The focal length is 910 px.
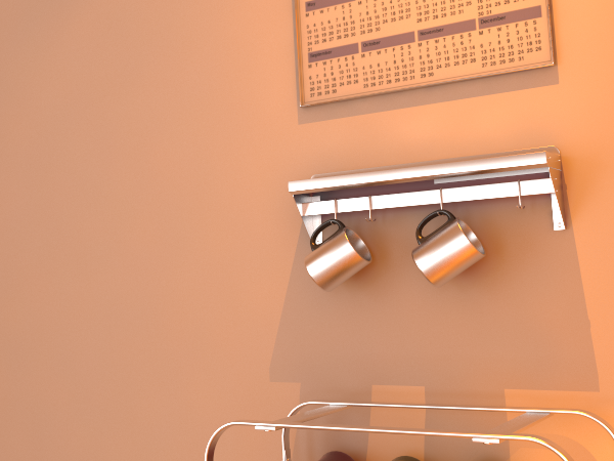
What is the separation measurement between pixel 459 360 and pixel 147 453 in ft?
2.05

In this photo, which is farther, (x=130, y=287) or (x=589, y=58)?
(x=130, y=287)

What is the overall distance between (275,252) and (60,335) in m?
0.52

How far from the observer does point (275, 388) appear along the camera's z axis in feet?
4.94

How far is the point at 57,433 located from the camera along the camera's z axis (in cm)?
176

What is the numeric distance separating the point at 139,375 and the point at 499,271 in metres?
0.70

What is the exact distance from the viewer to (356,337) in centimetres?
143

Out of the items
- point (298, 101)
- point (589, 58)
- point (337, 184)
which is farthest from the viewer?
point (298, 101)

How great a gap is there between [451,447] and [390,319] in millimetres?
204

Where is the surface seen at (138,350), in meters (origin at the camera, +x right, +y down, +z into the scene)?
(-0.31, 0.22, 1.66)

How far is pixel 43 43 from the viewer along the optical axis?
5.94 feet

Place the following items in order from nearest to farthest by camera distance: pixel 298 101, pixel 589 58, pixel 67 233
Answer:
pixel 589 58, pixel 298 101, pixel 67 233

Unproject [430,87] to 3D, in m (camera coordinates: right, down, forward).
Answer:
(0.19, -0.22, 1.37)

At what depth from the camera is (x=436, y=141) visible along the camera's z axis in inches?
53.9

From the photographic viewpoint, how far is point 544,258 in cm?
128

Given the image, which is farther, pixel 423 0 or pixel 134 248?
pixel 134 248

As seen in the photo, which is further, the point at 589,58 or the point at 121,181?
the point at 121,181

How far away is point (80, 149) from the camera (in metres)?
1.75

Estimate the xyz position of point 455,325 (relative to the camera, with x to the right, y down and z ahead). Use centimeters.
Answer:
(22, 14, 135)

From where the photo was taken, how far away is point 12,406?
1.83 meters

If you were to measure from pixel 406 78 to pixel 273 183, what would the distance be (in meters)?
0.29

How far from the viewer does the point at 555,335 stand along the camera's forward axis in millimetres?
1275

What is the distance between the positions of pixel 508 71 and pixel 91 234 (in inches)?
33.5
